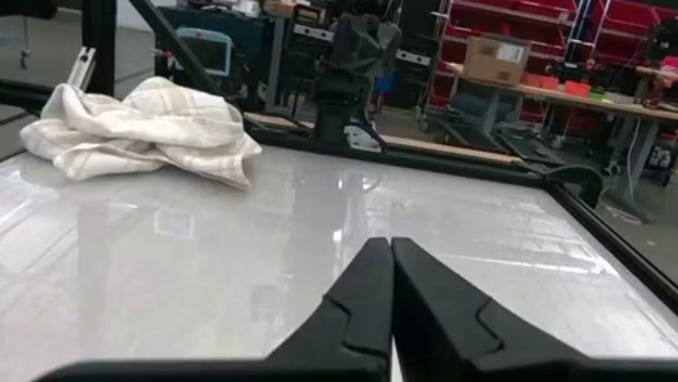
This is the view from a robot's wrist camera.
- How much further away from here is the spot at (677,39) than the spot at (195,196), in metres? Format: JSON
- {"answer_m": 2.83}
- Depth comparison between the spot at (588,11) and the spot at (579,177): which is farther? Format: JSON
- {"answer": "spot at (588,11)"}
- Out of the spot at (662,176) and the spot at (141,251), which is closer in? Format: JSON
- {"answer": "spot at (141,251)"}
